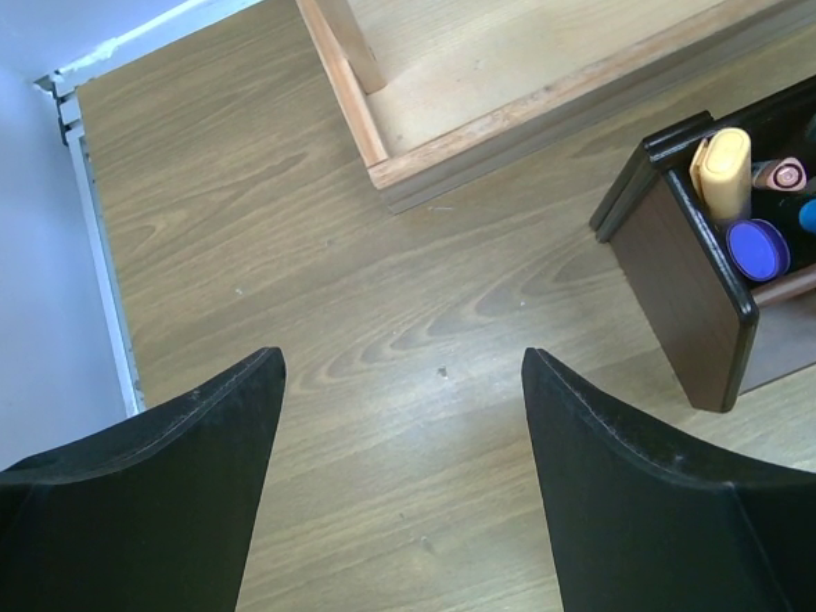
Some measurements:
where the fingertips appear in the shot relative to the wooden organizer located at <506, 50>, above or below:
Below
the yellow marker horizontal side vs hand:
Right
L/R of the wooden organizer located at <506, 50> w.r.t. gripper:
Right
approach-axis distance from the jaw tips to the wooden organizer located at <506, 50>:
0.31 metres
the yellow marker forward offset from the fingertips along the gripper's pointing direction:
0.09 metres
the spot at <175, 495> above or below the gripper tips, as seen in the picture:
Below
